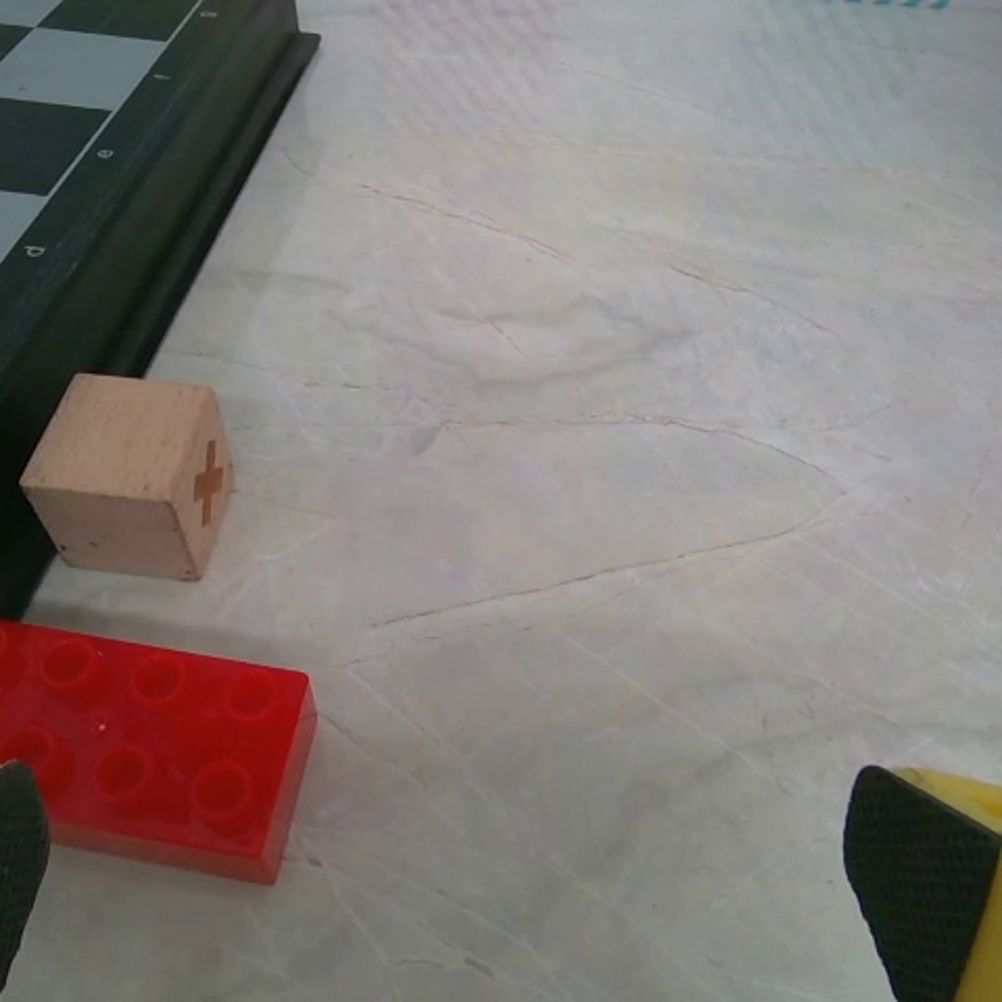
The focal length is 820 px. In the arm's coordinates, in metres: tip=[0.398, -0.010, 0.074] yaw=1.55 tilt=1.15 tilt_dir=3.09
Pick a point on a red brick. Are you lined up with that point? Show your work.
Red brick: pixel (107, 740)
Going straight down, the gripper lands at: (425, 930)
Gap right in the image ≈ -0.054 m
Gap up in the image ≈ 0.024 m
Image right, in the arm's axes = (cos(yaw), sin(yaw)) = (cos(1.55), sin(1.55)) = (0.021, 1.000)
Image up, in the arm's axes = (-sin(yaw), cos(yaw)) = (-1.000, 0.021)
Move = gap right · image right + gap up · image up = -0.054 · (0.021, 1.000) + 0.024 · (-1.000, 0.021) = (-0.025, -0.053) m
Goal = tip + move = (0.398, -0.010) + (-0.025, -0.053) = (0.373, -0.063) m
Distance to move = √((-0.025)² + (-0.053)²) = 0.059 m
Lined up (within 0.02 m)? 0.059 ≥ 0.02, so no
